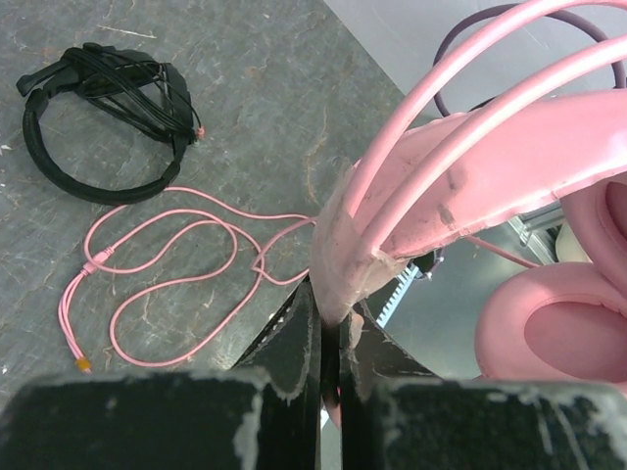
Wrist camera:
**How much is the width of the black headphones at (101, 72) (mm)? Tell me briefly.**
For the black headphones at (101, 72), the width is 170 millimeters.

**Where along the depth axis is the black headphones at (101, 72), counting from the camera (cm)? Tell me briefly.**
The distance between the lens and the black headphones at (101, 72) is 43.8 centimeters.

